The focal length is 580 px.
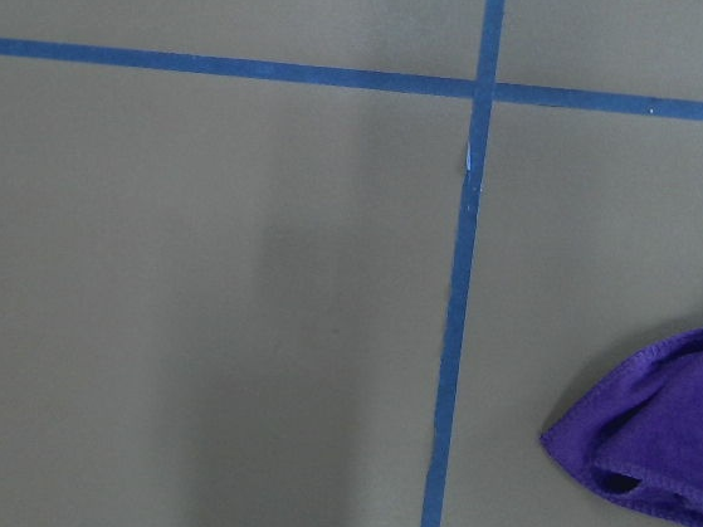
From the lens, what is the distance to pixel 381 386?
310mm

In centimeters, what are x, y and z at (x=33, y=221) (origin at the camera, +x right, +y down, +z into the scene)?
(-18.1, -2.4, 32.7)

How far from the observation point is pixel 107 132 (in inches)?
12.90

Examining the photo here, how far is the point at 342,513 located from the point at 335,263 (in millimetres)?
134

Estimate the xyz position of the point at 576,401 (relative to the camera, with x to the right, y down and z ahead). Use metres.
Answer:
(0.118, 0.072, 0.305)

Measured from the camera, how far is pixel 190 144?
0.324 meters

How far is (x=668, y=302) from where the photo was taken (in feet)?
1.000

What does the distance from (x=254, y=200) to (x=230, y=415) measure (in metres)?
0.118

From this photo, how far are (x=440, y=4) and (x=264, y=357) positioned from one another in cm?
21.5

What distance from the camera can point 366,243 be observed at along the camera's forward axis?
0.315m

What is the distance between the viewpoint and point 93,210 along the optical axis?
325 millimetres

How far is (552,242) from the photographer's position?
30.9 cm

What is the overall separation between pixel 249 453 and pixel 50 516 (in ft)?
0.387

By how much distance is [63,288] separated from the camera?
0.324 m

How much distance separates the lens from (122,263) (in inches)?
12.69

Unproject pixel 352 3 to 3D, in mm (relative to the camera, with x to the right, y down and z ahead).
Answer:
(1, -143, 323)

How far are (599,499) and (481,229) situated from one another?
0.504 ft

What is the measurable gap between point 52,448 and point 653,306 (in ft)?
1.095
